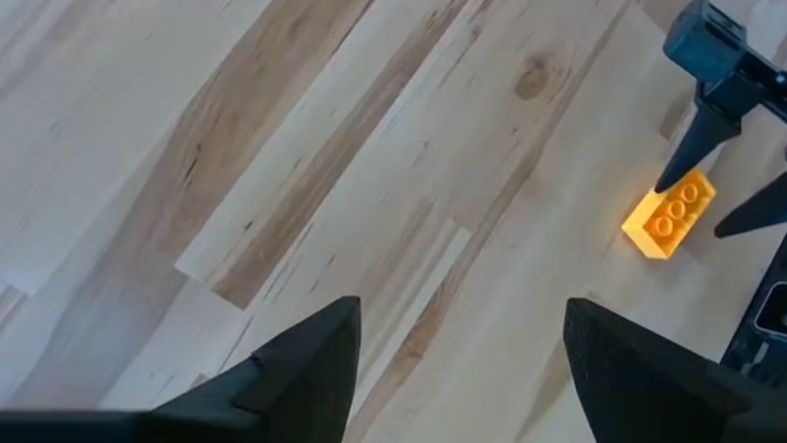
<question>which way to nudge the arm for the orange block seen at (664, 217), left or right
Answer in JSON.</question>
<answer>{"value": "right"}</answer>
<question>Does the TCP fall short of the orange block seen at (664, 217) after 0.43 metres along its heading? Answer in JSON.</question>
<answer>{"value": false}</answer>
